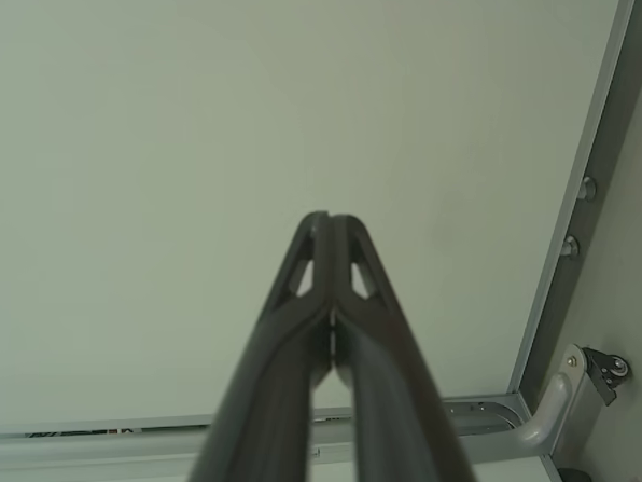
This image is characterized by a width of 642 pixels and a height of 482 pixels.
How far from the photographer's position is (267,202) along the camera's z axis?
695 millimetres

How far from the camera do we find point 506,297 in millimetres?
834

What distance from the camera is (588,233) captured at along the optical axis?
0.819m

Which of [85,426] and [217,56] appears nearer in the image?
[217,56]

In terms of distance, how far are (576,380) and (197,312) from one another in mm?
541

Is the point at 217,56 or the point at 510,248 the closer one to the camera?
the point at 217,56

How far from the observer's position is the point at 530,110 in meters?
0.655

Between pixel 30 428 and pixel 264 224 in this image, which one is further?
pixel 30 428

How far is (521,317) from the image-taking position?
33.97 inches

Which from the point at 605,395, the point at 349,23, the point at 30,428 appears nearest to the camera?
the point at 349,23

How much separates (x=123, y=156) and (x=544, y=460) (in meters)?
0.751

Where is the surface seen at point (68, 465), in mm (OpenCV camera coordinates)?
(-372, 330, 802)

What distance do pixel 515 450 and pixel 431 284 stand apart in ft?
0.920

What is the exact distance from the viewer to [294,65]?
1.956ft

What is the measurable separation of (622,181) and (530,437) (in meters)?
0.398

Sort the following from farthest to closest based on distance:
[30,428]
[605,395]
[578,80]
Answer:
[30,428], [605,395], [578,80]

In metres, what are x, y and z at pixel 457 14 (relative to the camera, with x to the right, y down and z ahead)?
(0.157, -0.258, 0.579)

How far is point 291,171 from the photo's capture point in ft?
2.213

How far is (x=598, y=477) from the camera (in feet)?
2.742

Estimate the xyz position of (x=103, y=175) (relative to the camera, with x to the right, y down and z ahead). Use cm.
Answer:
(-26.8, -8.1, 64.2)

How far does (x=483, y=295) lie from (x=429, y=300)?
85 mm

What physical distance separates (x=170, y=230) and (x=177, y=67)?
0.724ft

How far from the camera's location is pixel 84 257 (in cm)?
70.4
